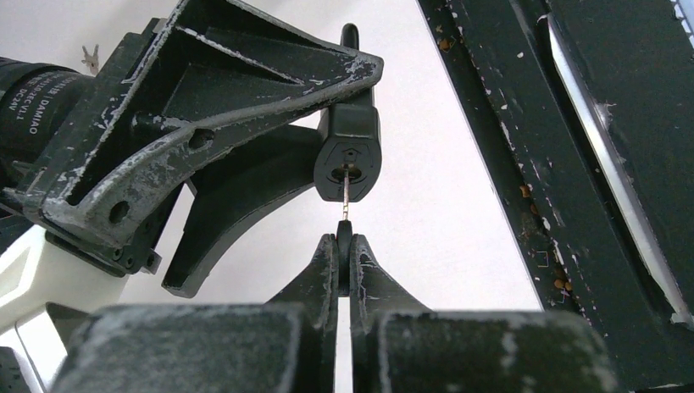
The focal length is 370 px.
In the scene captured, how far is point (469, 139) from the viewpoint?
0.296 m

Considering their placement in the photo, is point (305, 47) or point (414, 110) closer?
point (305, 47)

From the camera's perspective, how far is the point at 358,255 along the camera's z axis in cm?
11.6

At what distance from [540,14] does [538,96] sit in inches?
2.26

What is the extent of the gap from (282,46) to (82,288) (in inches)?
4.69

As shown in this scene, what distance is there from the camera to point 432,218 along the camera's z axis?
317 mm

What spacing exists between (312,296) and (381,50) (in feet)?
0.930

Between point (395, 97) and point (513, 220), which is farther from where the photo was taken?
point (395, 97)

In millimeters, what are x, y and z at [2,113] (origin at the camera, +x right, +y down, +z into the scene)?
(-126, -30, 134)

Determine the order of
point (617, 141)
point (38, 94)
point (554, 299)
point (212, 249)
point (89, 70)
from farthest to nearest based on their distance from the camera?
point (89, 70) > point (554, 299) > point (617, 141) > point (212, 249) > point (38, 94)

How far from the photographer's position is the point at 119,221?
10.9 cm

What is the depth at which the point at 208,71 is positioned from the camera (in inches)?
5.49

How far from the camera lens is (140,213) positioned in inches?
4.54

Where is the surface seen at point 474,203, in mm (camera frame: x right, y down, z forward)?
(105, 6, 300)

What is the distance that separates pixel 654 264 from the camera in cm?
24.6

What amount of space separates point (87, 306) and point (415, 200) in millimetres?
247

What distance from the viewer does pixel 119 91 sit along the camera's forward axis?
0.113m

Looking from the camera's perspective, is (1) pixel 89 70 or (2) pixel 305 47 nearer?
(2) pixel 305 47

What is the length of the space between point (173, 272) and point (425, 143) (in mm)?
222

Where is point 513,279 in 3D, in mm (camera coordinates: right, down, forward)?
(136, 68, 293)

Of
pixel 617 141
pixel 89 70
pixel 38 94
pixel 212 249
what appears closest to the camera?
pixel 38 94

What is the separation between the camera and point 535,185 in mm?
274

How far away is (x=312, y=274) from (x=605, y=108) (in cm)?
25.3
